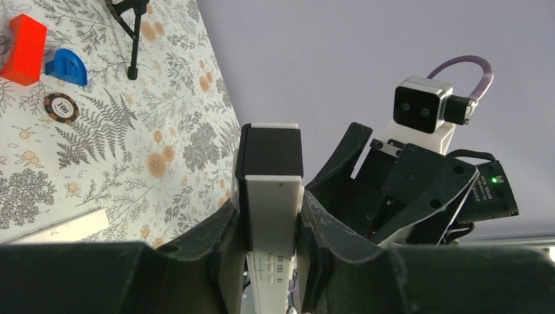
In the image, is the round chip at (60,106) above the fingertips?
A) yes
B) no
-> A
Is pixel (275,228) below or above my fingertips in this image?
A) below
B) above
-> A
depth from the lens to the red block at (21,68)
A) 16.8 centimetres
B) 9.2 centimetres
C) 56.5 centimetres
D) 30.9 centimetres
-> D
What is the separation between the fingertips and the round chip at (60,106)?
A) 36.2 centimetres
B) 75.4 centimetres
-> A
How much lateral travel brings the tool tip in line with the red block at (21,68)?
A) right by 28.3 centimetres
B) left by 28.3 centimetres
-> B
